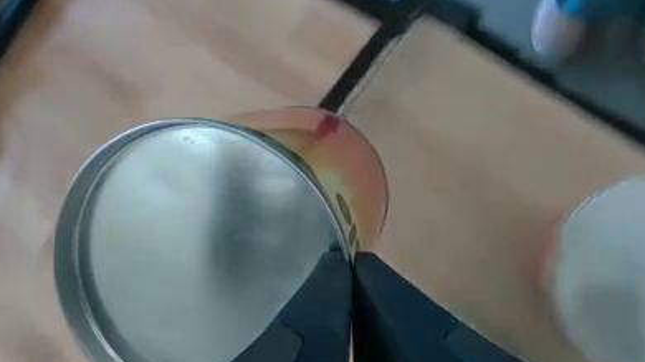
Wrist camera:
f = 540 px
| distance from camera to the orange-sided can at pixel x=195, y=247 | 12 cm |
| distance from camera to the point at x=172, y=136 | 12 cm |
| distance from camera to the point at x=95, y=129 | 55 cm |
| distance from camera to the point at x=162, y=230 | 12 cm |
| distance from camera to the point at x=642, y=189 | 18 cm |
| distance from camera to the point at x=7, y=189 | 58 cm |
